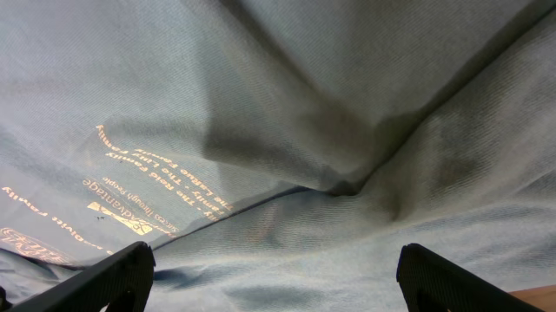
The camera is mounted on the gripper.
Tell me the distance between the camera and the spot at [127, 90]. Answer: approx. 125 mm
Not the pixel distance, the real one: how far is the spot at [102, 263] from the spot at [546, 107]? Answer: approx. 135 mm
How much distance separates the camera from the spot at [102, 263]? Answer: approx. 75 mm
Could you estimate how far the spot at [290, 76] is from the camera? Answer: approx. 103 mm
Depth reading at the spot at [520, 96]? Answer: approx. 83 mm
